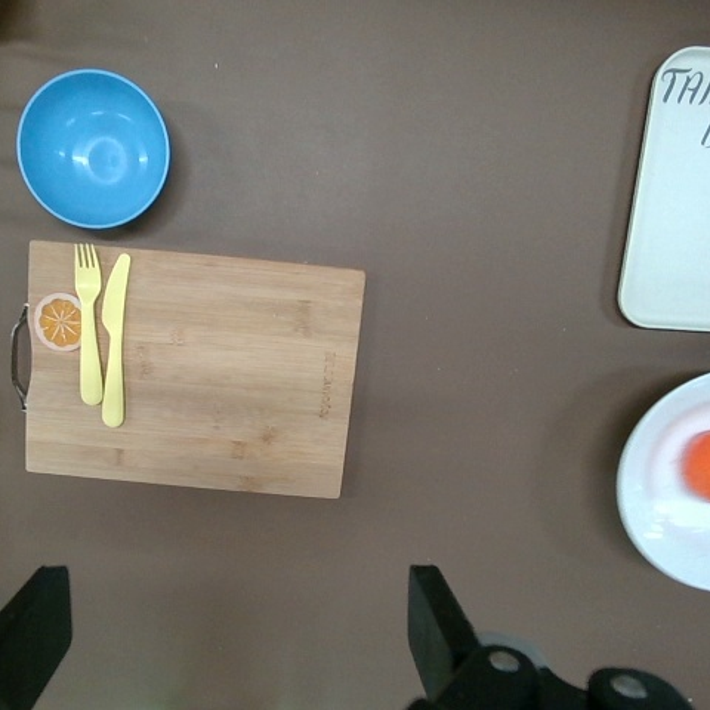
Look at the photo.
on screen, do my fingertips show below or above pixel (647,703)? The fingertips appear above pixel (647,703) in the shot.
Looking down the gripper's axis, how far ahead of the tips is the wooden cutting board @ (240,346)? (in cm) Roughly 41.3 centimeters.
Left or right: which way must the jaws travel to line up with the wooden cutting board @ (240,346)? Left, no doubt.
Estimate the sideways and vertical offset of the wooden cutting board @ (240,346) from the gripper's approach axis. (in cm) Shift 2.7 centimeters left and 4.1 centimeters up.
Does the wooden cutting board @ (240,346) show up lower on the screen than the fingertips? No.
